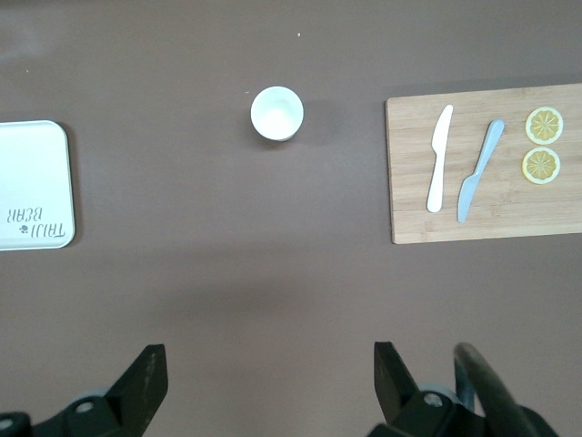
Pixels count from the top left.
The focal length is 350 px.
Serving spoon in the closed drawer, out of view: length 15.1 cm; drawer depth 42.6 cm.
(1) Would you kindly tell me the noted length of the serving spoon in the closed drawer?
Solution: 15.1 cm
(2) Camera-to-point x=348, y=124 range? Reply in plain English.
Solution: Approximately 586mm.
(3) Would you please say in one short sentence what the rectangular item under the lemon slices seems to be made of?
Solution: It seems to be made of wood.
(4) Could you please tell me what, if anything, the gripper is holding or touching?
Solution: Nothing at all
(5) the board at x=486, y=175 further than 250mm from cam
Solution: yes
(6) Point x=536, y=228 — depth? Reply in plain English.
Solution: Somewhere near 574mm.
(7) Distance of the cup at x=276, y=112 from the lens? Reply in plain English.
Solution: Around 549mm.
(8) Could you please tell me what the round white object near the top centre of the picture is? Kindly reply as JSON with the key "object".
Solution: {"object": "cup"}
